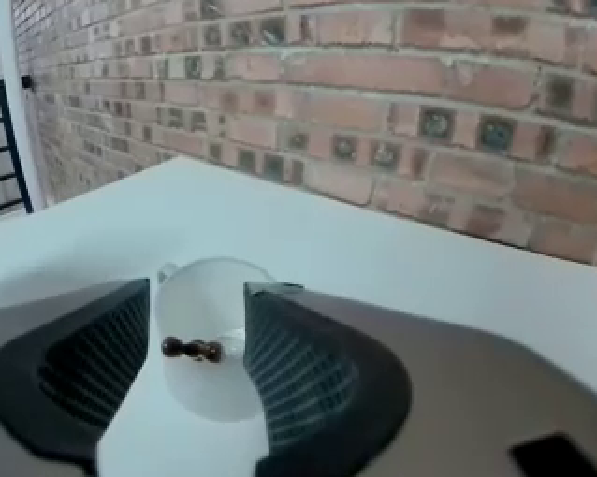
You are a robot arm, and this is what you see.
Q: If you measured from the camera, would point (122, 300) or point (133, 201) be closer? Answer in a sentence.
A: That would be point (122, 300).
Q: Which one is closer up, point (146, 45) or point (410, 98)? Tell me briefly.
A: Point (410, 98).
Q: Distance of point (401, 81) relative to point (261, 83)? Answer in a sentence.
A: I get 0.232 metres.
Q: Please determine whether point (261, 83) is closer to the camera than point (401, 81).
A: no
